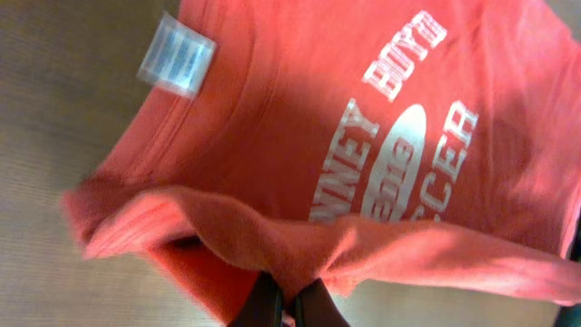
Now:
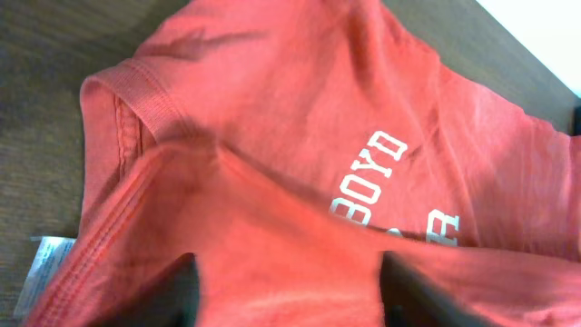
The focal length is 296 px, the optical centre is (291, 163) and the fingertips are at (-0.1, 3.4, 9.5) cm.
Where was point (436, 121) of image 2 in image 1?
[479, 17]
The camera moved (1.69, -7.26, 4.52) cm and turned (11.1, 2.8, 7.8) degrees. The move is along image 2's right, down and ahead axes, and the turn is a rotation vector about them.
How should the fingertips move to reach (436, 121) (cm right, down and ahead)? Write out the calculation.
In image 1: (479, 17)
Lens distortion: small
Without the rotation = (479, 17) rotated by (-11.1, -2.8, -7.8) degrees = (431, 65)
Shift in y = 65 - 121 = -56 px
Pixels from centre = 65 - 163 = -98 px
Depth = (focal length · move down - pixels from centre · move ahead) / shift = (296 · (-7.26) - (-98) · 4.52) / (-56) = (-2148.96 - (-442.96)) / (-56) = -1706 / (-56) = 30.5 cm
Right of the camera = (x - centre x) · depth / focal length = (436 - 291) · 30.5 / 296 = 14.9 cm
Down from the camera = (y - centre y) · depth / focal length = (121 - 163) · 30.5 / 296 = -4.3 cm
From the fingertips = (right, down, depth) - fingertips = (14.9, -4.3, 30.5) - (-0.1, 3.4, 9.5) = (15.0, -7.7, 21.0) cm
Would the fingertips close on that exact spot? no
